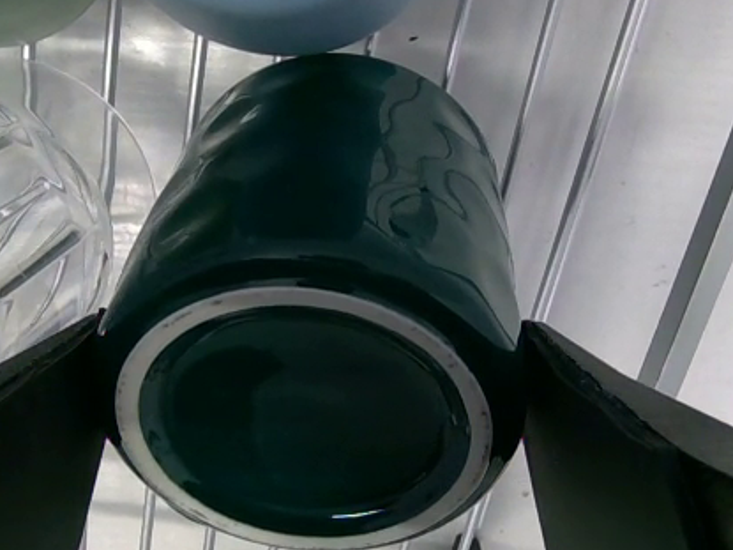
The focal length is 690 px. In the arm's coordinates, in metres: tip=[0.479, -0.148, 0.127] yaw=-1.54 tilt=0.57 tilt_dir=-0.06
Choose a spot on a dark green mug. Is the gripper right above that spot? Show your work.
Dark green mug: at (309, 326)
Where the gripper would land: (317, 332)
Error right in the picture ≈ -0.001 m
Error up in the picture ≈ 0.019 m
Picture right, in the arm's axes = (cos(yaw), sin(yaw)) = (cos(-1.54), sin(-1.54)) = (0.031, -1.000)
Picture up, in the arm's axes = (-sin(yaw), cos(yaw)) = (1.000, 0.031)
Move = error right × picture right + error up × picture up = -0.001 × (0.031, -1.000) + 0.019 × (1.000, 0.031) = (0.019, 0.002) m
New position = tip + move = (0.479, -0.148) + (0.019, 0.002) = (0.498, -0.146) m
Distance to move = √(0.019² + 0.002²) = 0.019 m
Lined up (within 0.02 m)? 0.019 < 0.02, so yes
